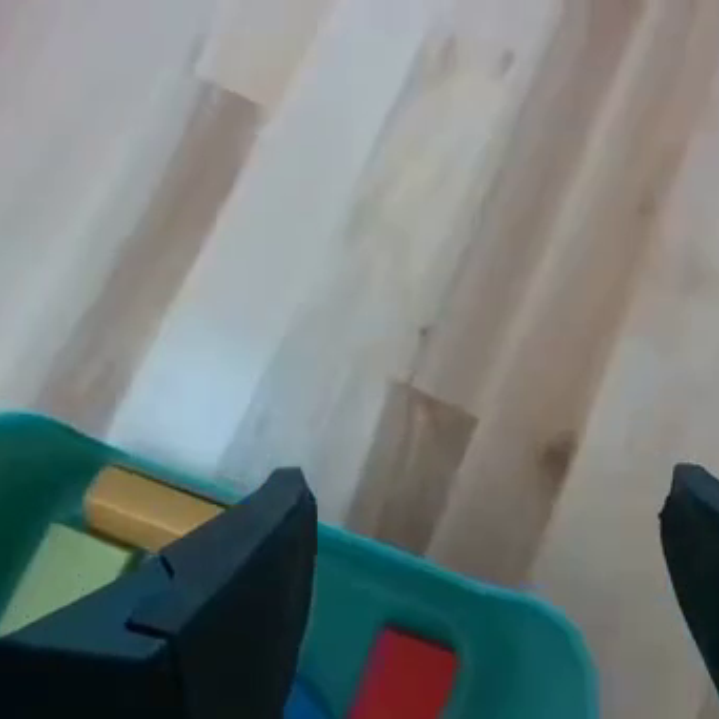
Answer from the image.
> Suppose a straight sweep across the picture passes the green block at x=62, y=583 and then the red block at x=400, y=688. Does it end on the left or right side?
right
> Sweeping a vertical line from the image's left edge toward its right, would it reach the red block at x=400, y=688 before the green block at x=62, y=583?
no
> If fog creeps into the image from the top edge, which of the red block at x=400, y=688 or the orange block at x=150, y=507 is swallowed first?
the orange block
